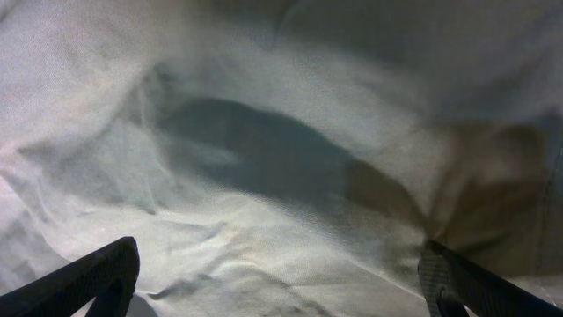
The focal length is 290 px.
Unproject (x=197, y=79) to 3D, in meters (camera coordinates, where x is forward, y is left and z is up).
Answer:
(0.113, 0.032, 0.031)

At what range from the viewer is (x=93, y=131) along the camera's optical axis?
143 mm

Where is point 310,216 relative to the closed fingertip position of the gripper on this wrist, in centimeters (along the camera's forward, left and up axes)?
(2.4, -1.3, 1.1)

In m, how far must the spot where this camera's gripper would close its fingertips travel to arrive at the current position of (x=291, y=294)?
0.056

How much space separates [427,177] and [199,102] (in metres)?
0.094

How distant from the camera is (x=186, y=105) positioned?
120 mm

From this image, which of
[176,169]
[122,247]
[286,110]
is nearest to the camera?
[122,247]

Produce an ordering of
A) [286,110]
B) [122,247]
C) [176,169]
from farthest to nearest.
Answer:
[176,169] > [286,110] > [122,247]

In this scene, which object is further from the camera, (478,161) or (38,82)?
(38,82)

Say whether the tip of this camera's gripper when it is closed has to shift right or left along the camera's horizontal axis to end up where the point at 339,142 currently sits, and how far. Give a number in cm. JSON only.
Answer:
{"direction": "right", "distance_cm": 2.4}

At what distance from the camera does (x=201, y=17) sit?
0.101 metres

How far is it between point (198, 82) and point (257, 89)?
0.082 feet

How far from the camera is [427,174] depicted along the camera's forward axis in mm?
105

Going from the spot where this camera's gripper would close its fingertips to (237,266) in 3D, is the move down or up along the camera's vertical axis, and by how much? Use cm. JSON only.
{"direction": "down", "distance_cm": 2.4}

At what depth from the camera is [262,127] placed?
115 mm

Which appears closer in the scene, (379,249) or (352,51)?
(352,51)

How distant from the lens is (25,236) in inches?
8.07

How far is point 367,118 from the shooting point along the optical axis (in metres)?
0.103

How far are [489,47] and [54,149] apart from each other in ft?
0.672

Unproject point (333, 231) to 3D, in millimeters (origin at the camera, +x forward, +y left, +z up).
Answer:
(117, -23, -30)

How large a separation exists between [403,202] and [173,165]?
0.101 meters

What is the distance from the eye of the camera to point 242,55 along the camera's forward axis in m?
0.103

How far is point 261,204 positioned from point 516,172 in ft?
0.307

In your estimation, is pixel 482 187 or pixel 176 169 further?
pixel 176 169

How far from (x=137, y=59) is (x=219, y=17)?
1.64 inches

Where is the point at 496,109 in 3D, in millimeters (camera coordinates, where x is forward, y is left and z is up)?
(90, -69, 15)

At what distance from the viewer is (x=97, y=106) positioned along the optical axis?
0.135m
